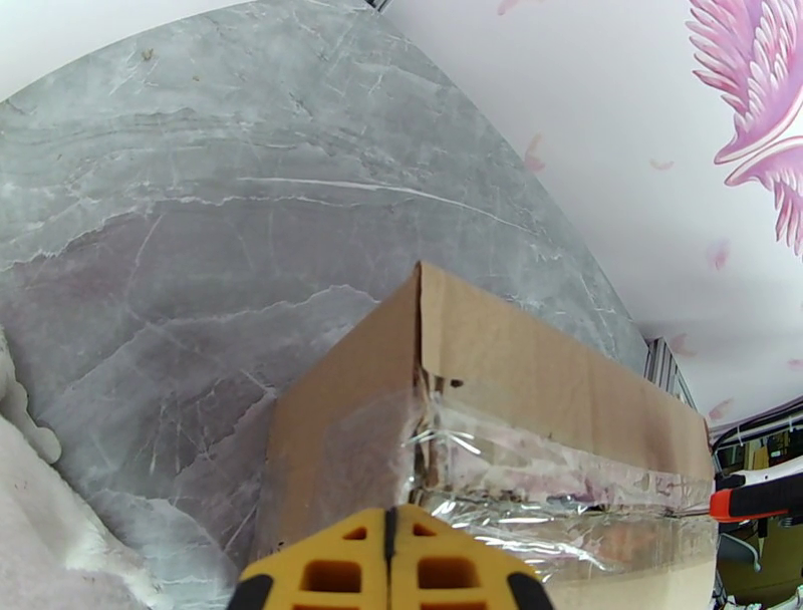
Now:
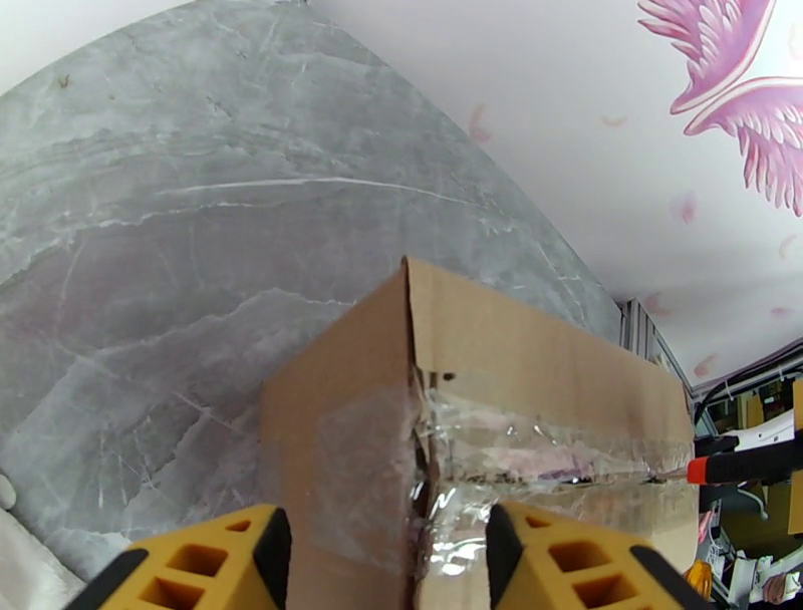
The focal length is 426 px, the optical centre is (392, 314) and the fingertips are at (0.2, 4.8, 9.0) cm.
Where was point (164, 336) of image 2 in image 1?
[236, 315]
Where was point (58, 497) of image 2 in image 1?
[107, 458]
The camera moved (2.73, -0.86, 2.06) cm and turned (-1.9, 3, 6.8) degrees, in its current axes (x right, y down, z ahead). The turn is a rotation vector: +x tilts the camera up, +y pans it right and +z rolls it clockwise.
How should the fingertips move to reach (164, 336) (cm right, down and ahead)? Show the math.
Same point in image 1: (236, 315)
Lens distortion: too large to triangulate
Depth ≈ 22.8 cm
Right of the camera ≈ -13.8 cm
Down from the camera ≈ 1.3 cm
Offset = (right, down, depth) − fingertips = (-13.8, 1.3, 22.8) − (0.2, 4.8, 9.0) = (-14.0, -3.5, 13.8) cm
Between the fingers? no
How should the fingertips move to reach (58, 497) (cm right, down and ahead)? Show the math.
Same point in image 1: (107, 458)
Lens distortion: too large to triangulate
Depth ≈ 15.6 cm
Right of the camera ≈ -18.5 cm
Down from the camera ≈ 10.1 cm
Offset = (right, down, depth) − fingertips = (-18.5, 10.1, 15.6) − (0.2, 4.8, 9.0) = (-18.7, 5.3, 6.6) cm
Between the fingers? no
